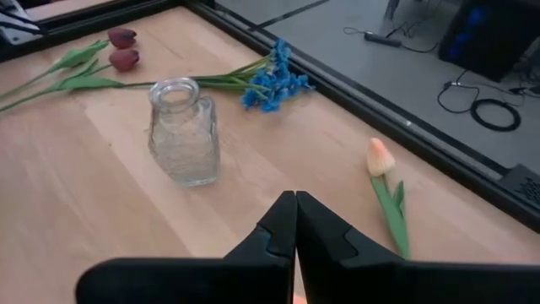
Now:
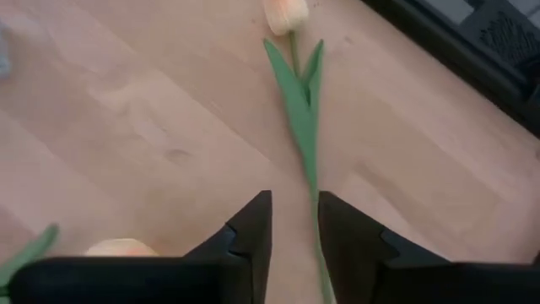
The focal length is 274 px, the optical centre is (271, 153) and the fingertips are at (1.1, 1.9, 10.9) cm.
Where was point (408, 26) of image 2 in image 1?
[461, 178]
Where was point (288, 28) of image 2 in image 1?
[383, 171]
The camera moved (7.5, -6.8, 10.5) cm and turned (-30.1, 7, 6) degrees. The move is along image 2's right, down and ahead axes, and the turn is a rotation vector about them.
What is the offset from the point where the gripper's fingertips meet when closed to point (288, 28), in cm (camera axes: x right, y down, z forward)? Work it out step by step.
In image 1: (383, 171)
Lens distortion: small
Without the rotation = (383, 171) rotated by (30.1, -7, -6) degrees = (349, 8)
Disparity in x = 349 - 288 = 61 px
Pixels from centre = 349 - 271 = 78 px
Depth = (focal length * move right - pixels from centre * move ahead) / disparity = (274 * 7.5 - 78 * 10.5) / 61 = (2055 - 819) / 61 = 1236 / 61 = 20.3 cm
Right of the camera = (x - centre x) * depth / focal length = (288 - 271) * 20.3 / 274 = 1.3 cm
Down from the camera = (y - centre y) * depth / focal length = (28 - 153) * 20.3 / 274 = -9.3 cm
Offset = (right, down, depth) - fingertips = (1.3, -9.3, 20.3) - (1.1, 1.9, 10.9) = (0.2, -11.2, 9.4) cm
If I closed now, would that point be between the fingertips? no
